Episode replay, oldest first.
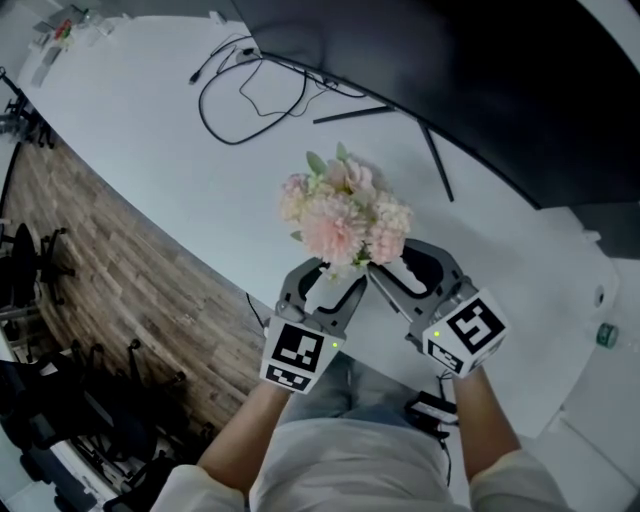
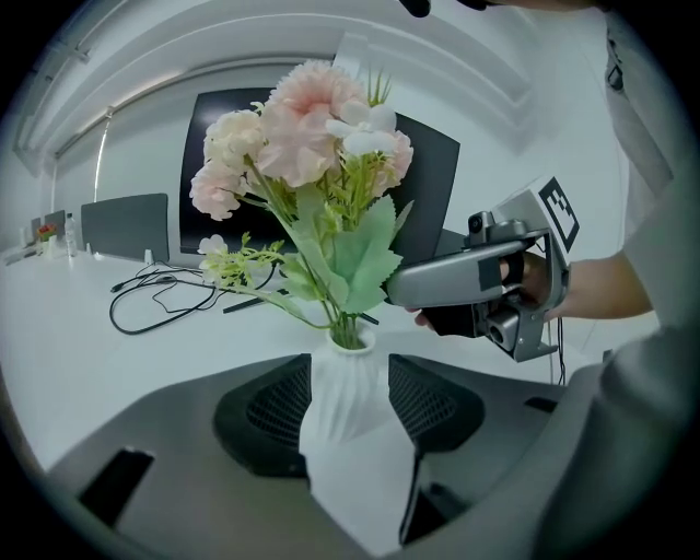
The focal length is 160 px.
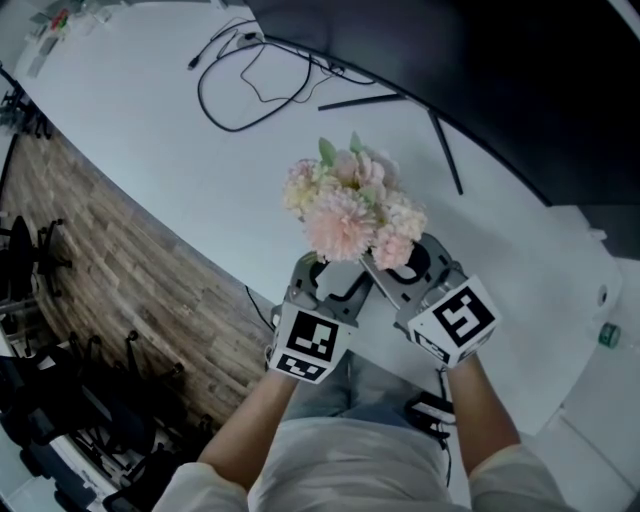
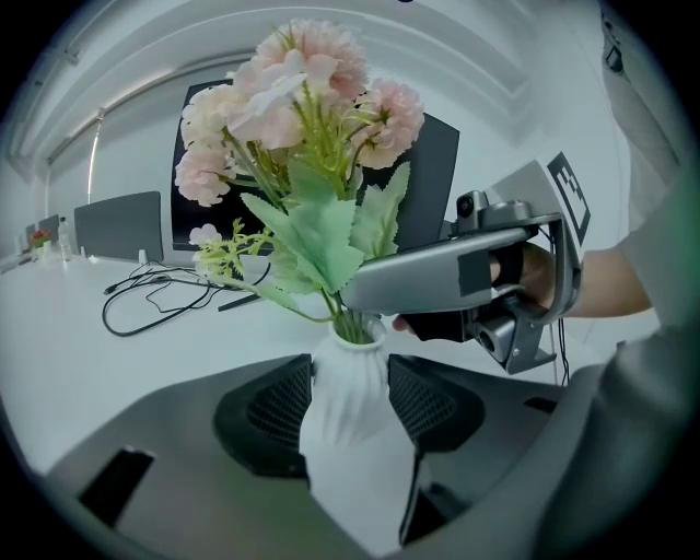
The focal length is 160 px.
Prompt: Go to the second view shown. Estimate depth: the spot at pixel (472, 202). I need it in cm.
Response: 58.6 cm

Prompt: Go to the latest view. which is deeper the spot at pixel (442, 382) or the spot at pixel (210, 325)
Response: the spot at pixel (210, 325)

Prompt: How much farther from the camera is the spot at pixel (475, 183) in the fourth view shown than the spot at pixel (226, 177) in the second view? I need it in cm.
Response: 47.8 cm

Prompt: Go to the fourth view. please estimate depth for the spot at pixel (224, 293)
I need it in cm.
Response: 33.3 cm

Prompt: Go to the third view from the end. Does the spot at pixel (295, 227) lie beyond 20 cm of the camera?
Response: no

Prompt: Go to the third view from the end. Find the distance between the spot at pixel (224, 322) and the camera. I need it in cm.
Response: 26.6 cm

